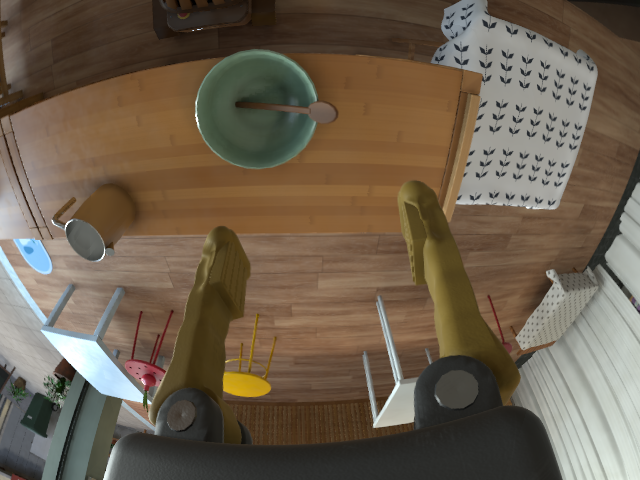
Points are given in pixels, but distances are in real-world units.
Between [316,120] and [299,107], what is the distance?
0.024 metres

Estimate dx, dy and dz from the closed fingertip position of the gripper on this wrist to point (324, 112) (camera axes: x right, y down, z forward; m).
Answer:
(0.005, -0.125, 0.143)

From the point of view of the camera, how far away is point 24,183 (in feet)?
1.134

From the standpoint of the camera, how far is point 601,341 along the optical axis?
5.292 ft

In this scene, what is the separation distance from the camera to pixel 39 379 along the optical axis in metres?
2.983

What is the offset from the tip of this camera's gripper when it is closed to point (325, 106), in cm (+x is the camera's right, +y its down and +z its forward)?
(0.6, -13.0, 13.9)

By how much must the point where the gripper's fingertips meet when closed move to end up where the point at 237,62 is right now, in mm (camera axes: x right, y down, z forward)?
(-90, -190, 136)

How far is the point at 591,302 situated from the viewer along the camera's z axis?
5.895ft

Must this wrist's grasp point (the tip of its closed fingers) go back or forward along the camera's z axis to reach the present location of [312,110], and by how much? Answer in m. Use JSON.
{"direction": "forward", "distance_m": 0.148}

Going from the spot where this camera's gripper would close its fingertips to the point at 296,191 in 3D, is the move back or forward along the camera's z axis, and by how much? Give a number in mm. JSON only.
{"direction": "forward", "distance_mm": 278}

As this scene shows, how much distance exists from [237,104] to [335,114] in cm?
13.3

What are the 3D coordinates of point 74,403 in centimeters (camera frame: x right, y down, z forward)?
(-252.0, 167.8, 191.7)

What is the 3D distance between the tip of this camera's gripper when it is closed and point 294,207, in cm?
29.9

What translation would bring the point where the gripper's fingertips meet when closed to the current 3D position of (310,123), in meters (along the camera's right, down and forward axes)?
(-0.010, -0.125, 0.173)

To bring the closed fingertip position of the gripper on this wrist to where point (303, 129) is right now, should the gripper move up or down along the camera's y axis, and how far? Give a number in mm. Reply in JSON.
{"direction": "up", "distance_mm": 125}

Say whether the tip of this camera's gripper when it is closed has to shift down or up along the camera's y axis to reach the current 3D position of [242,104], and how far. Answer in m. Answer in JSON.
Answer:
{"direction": "up", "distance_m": 0.160}

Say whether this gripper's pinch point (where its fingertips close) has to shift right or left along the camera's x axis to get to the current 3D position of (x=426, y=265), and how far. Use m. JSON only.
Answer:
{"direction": "right", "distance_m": 0.037}

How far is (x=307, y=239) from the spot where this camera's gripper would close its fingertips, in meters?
1.399

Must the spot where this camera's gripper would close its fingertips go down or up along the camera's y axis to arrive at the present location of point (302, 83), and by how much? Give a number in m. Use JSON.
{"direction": "up", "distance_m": 0.172}
